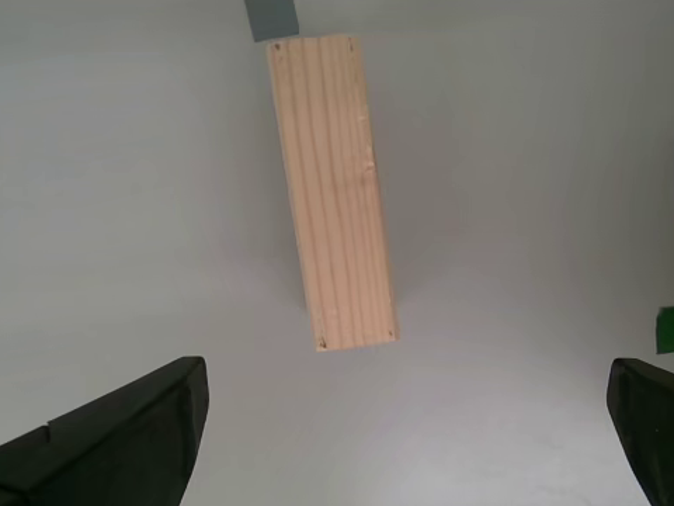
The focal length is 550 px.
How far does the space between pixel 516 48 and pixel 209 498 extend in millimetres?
277

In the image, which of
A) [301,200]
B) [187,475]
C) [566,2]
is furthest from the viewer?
[566,2]

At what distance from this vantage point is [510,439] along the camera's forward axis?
28.4 cm

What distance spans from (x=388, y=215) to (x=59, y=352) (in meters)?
0.182

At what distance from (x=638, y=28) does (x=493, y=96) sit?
0.076 m

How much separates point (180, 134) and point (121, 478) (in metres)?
0.226

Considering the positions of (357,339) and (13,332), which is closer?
(357,339)

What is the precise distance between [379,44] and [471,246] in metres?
0.108

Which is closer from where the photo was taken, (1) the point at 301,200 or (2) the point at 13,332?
(1) the point at 301,200

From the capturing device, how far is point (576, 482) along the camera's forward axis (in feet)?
0.934

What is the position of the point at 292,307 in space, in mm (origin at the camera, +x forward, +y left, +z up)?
(282, 22, -28)

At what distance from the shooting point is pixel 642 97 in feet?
0.893

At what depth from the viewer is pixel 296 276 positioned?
281 millimetres

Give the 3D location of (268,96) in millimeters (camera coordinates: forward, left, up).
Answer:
(276, 33, 75)

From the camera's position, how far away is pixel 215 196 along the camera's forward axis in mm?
279

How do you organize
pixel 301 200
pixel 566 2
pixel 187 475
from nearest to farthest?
pixel 187 475
pixel 301 200
pixel 566 2

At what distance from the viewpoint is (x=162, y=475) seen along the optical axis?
8.6 centimetres

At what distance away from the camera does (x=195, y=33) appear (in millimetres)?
274

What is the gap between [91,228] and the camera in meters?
0.282

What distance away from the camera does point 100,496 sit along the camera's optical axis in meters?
0.070

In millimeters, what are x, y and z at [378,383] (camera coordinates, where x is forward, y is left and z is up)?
(284, -22, -67)

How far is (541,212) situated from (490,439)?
120 mm
